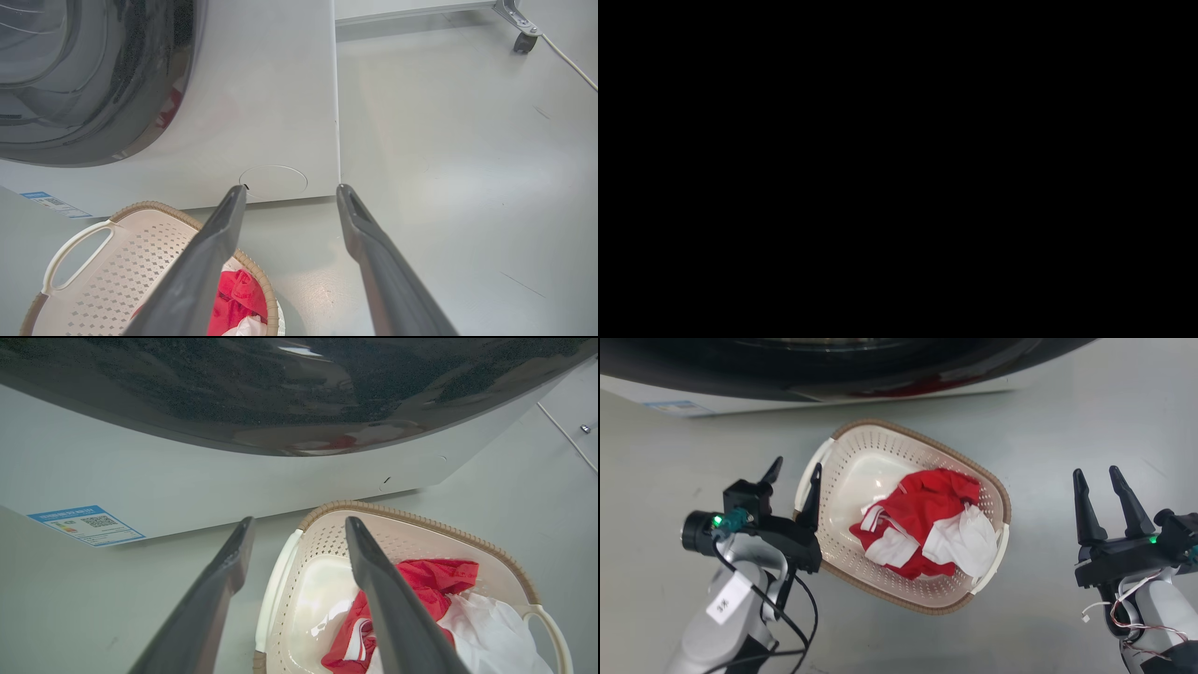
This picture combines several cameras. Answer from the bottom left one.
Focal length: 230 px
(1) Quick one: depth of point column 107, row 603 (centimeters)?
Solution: 30.5 cm
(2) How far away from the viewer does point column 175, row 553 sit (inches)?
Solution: 13.6 in
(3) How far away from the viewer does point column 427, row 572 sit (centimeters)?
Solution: 28.8 cm
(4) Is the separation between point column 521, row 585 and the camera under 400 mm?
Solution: yes
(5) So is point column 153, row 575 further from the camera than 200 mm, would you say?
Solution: yes
